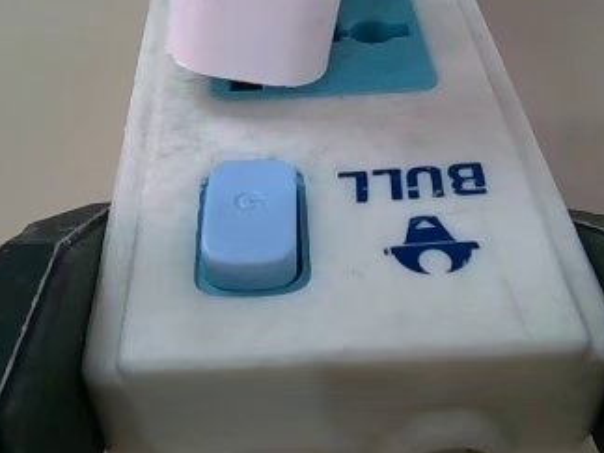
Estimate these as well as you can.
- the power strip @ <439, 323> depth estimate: 7.2 centimeters
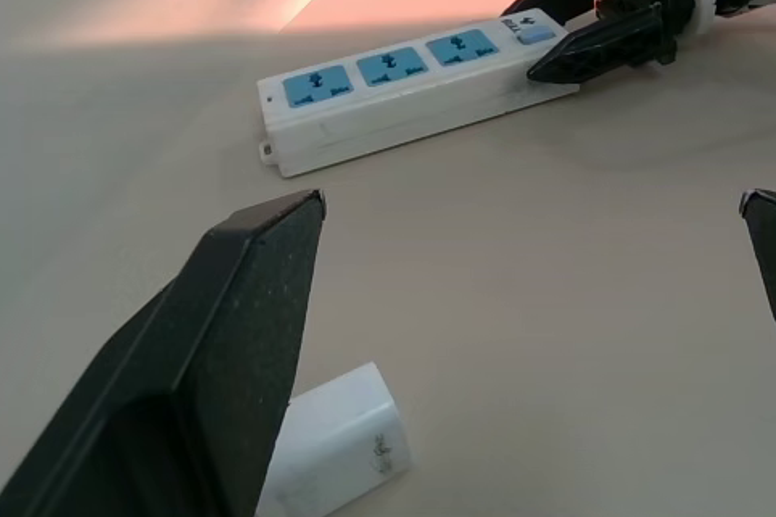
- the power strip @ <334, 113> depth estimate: 34.4 centimeters
